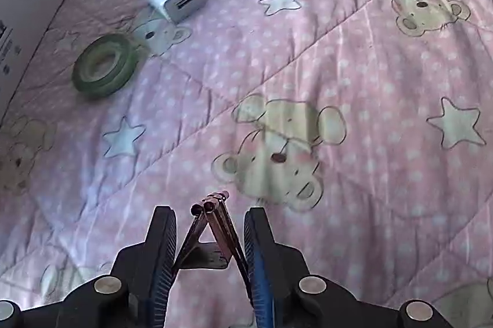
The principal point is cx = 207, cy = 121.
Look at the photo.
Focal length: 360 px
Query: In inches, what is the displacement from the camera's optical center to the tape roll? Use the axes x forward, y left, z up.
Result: (9.4, 2.8, 1.7)
